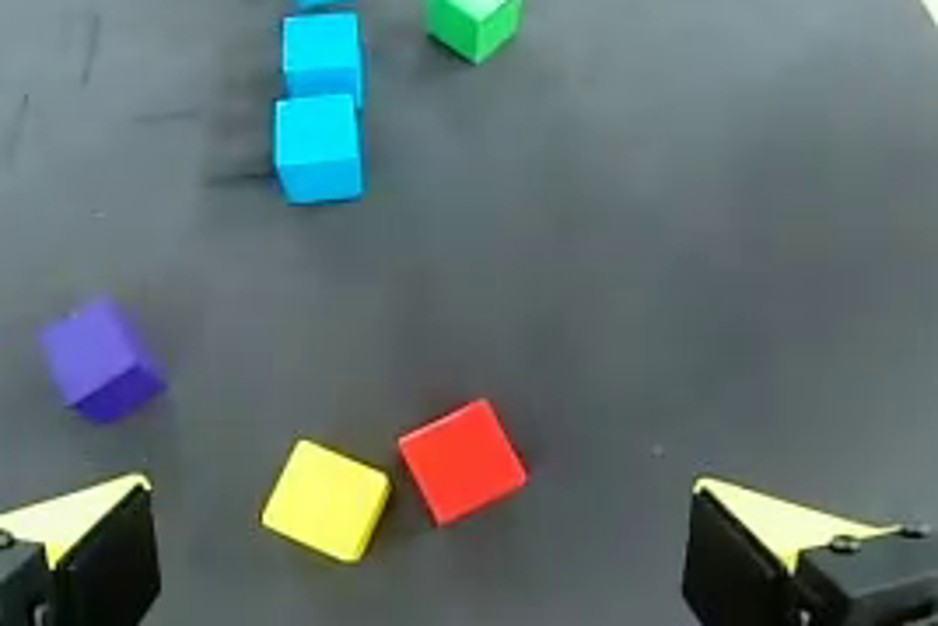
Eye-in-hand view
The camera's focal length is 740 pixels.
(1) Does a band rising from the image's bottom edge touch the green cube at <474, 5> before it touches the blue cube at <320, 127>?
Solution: no
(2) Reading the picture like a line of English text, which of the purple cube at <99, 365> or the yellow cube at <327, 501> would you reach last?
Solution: the yellow cube
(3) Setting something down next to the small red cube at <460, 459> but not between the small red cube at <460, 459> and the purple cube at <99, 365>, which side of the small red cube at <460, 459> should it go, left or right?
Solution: right
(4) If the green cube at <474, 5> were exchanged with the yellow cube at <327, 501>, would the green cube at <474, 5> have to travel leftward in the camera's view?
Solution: yes
